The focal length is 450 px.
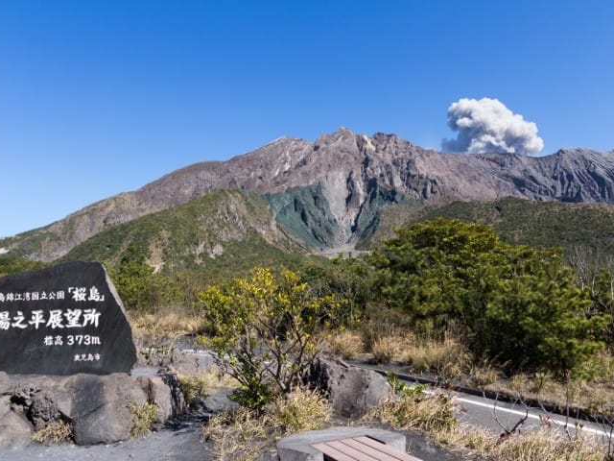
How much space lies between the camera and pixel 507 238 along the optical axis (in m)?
71.7

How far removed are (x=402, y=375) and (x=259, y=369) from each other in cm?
364

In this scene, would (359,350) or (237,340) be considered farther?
(359,350)

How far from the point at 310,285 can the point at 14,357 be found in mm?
8966

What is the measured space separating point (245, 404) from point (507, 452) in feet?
9.51

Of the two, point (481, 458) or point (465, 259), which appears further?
point (465, 259)

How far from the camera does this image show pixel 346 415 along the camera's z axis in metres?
5.70

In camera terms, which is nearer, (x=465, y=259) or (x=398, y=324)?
(x=398, y=324)

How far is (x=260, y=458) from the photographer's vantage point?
4505 millimetres

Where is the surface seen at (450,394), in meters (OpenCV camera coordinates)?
(1.84, 2.10, 5.88)

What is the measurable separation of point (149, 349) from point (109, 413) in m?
3.92

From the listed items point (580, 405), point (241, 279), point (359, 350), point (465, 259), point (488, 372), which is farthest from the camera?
point (465, 259)

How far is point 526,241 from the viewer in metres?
67.8

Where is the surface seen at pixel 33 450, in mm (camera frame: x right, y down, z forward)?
(-3227, 2596, 5223)

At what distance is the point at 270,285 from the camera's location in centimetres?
549

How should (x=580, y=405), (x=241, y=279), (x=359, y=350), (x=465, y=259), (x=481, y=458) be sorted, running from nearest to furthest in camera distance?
(x=481, y=458) < (x=241, y=279) < (x=580, y=405) < (x=359, y=350) < (x=465, y=259)

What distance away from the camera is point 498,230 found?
252 ft

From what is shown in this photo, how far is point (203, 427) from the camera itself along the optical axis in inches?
212

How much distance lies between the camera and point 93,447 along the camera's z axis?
5.31 metres

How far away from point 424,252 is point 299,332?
9147 mm

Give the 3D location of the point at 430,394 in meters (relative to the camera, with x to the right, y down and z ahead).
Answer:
(1.54, 2.06, 5.74)

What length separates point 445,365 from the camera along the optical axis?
8151mm

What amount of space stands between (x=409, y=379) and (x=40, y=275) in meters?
6.27
